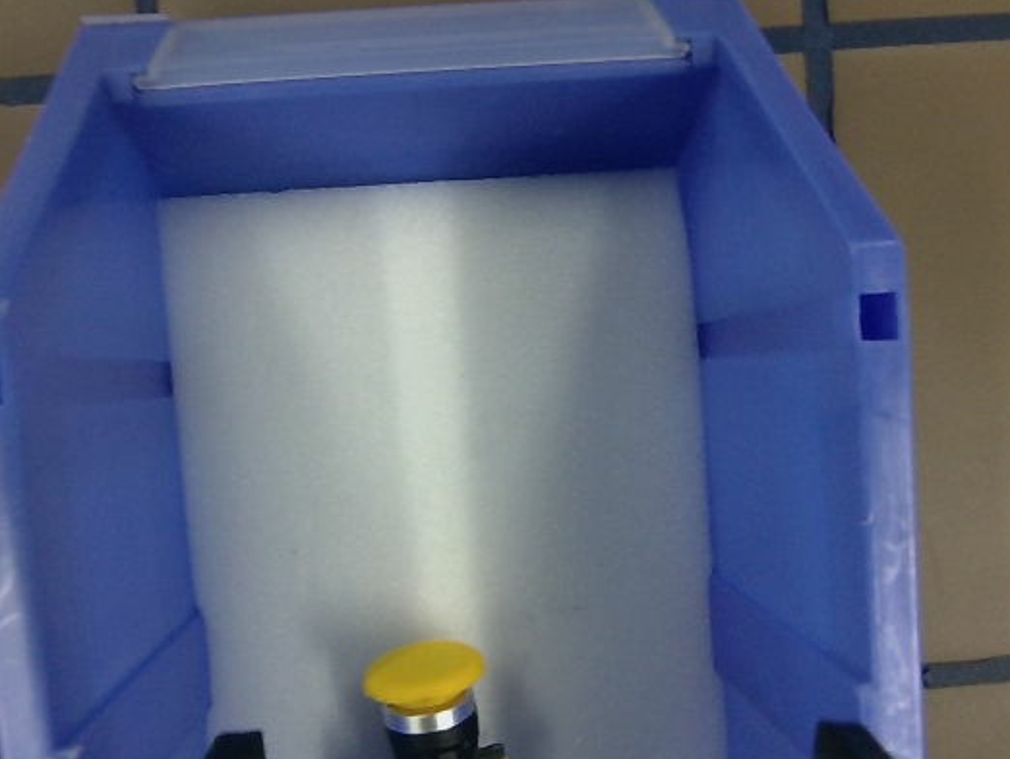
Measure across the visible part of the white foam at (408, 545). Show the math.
Physical size ~ 17.0 cm
Endpoints: (195, 561), (704, 525)
Size in pixels = sqrt((704 - 195)**2 + (561 - 525)**2) = 510 px
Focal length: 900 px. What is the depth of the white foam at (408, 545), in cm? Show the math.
Distance from the camera = focal length * physical size / size in pixels = 900 * 17.0 / 510 = 30.0 cm
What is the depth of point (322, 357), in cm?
29.7
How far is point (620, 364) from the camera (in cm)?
29.9
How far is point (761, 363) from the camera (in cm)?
24.9
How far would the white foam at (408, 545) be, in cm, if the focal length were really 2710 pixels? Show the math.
Distance from the camera = focal length * physical size / size in pixels = 2710 * 17.0 / 510 = 90.3 cm
